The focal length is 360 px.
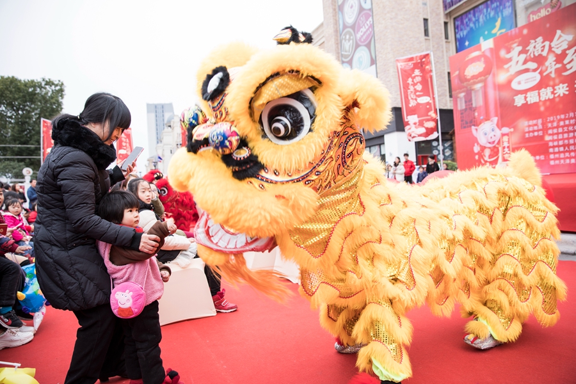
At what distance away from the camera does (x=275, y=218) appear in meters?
1.09

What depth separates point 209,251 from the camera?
1.28 m

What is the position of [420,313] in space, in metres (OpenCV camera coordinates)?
(0.96, 0.88, 2.58)

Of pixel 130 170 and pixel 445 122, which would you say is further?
pixel 445 122

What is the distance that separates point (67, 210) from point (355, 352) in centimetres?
159

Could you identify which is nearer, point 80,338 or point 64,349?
point 80,338

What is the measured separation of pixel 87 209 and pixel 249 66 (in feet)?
2.79

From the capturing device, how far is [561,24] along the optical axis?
411 centimetres

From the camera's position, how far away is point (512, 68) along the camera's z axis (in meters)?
4.76

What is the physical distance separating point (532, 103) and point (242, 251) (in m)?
4.82

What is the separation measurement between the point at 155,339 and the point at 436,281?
1.29 m

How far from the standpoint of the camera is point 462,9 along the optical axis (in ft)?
45.4

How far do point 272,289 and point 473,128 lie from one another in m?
5.67

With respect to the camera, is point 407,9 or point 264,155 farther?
point 407,9

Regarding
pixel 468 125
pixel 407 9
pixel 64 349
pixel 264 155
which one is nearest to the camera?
pixel 264 155

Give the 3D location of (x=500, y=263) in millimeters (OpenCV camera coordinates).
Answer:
(1107, 372, 1862)

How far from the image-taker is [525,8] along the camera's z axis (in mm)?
11031

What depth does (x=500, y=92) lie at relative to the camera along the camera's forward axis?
496cm

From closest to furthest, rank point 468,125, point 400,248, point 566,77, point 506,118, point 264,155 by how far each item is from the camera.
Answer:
point 264,155 → point 400,248 → point 566,77 → point 506,118 → point 468,125

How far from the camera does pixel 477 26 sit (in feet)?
43.5

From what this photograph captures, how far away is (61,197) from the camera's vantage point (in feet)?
4.66

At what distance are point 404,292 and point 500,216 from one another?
2.84 ft

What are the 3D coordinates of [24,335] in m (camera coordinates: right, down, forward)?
(-1.93, 1.05, 2.61)
